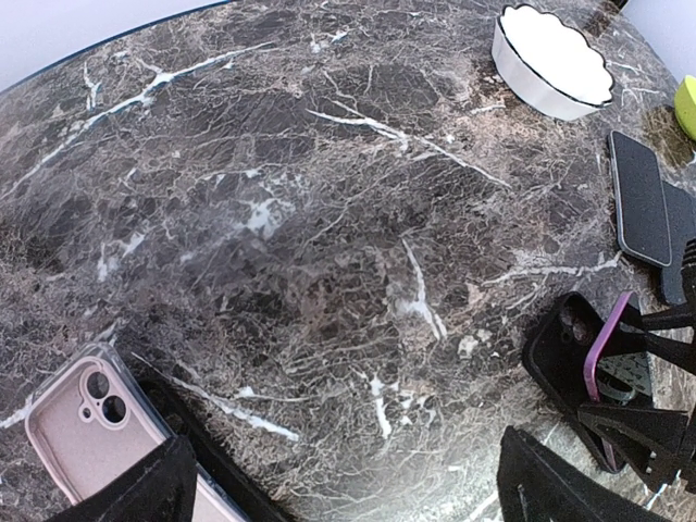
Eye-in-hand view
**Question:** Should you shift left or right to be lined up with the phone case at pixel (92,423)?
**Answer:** It's left for the phone case at pixel (92,423).

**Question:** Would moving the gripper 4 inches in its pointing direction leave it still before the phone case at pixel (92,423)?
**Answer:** no

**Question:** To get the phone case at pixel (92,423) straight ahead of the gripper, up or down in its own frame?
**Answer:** It's down in the gripper's frame.

